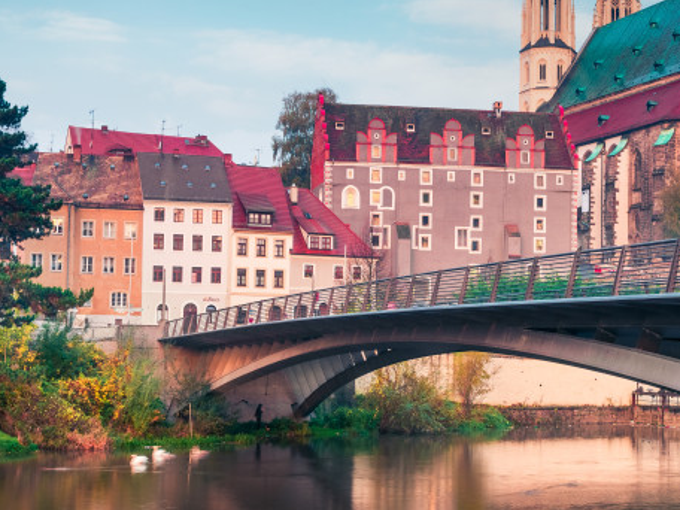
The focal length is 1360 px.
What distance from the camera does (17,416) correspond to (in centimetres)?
5188

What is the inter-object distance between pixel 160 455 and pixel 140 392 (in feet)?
13.1

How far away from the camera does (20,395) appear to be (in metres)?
52.0

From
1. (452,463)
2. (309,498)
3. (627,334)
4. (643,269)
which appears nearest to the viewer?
(643,269)

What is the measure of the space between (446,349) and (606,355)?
10.2 m

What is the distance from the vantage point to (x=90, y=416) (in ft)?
174

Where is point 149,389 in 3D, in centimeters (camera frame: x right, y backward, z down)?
(-752, -5520, 540)

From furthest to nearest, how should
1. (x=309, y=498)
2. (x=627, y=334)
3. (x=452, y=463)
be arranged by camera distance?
1. (x=452, y=463)
2. (x=309, y=498)
3. (x=627, y=334)

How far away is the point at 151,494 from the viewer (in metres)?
40.2

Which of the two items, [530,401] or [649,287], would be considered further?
[530,401]

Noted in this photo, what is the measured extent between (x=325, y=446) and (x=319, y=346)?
14.6m

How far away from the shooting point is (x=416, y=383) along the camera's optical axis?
210 ft

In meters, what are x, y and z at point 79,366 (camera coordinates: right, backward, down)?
(-10.29, -55.45, 4.45)

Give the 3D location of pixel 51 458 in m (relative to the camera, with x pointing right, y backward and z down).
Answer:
(-10.03, -48.75, 7.14)

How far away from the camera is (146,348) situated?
59.7m

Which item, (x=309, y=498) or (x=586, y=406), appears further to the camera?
(x=586, y=406)

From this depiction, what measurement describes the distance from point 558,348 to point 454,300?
318 inches

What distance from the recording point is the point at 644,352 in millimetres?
21016

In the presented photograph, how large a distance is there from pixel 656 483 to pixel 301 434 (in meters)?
19.2

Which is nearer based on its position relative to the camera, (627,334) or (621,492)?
(627,334)

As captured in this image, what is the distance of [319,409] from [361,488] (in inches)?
767

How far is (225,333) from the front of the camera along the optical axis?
168 feet

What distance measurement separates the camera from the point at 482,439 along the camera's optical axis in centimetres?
6218
